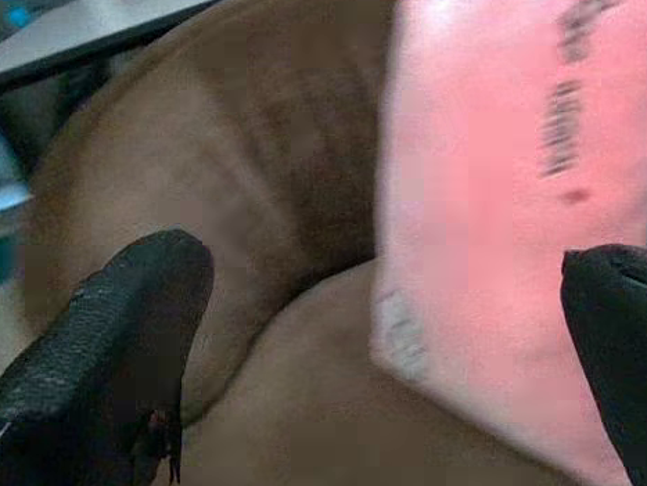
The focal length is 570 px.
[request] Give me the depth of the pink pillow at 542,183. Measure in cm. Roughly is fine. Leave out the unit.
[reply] 36
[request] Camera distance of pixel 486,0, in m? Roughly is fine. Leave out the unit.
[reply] 0.39
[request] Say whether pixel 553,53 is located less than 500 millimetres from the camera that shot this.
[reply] Yep.
